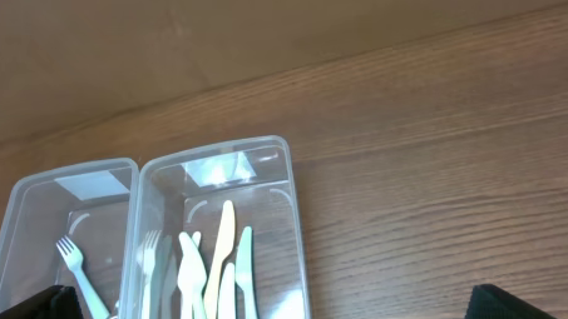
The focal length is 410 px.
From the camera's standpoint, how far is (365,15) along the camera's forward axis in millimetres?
556

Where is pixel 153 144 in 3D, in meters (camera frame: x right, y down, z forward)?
(-0.206, -0.024, 0.632)

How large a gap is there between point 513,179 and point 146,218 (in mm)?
435

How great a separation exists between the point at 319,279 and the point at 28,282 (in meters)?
0.375

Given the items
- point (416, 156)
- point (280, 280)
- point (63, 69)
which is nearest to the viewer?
point (280, 280)

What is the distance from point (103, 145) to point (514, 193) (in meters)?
0.593

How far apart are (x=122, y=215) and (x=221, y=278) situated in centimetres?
18.9

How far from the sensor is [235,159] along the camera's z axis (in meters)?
0.500

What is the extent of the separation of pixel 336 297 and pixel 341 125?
0.229m

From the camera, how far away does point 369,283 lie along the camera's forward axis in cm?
46.5

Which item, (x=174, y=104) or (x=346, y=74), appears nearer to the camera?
(x=346, y=74)

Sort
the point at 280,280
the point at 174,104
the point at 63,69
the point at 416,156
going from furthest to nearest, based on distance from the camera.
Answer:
the point at 174,104 → the point at 63,69 → the point at 416,156 → the point at 280,280

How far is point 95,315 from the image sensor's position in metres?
0.514

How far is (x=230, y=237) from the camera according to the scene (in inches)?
20.44

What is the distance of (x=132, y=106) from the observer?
26.52 inches

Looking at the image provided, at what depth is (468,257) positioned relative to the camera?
1.491 feet

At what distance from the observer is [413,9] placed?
0.557 metres

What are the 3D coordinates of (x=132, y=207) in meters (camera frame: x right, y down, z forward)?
(-0.176, 0.055, 0.465)

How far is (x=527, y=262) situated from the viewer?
439 millimetres

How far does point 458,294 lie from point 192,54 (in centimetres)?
45.8

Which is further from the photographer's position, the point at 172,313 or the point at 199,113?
the point at 199,113

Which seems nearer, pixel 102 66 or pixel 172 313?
pixel 172 313

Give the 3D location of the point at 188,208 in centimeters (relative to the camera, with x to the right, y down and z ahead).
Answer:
(-13.2, 6.8, 56.0)
